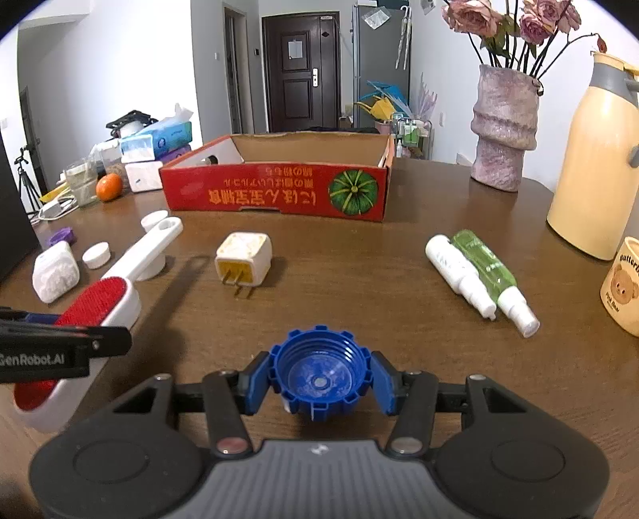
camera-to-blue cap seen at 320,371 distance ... 14 cm
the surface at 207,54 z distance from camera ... 218 cm
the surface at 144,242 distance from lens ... 24 cm
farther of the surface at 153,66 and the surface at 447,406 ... the surface at 153,66
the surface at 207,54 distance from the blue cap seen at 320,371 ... 339 cm
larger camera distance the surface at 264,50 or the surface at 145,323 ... the surface at 264,50
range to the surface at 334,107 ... 410 cm
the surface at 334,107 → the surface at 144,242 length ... 481 cm
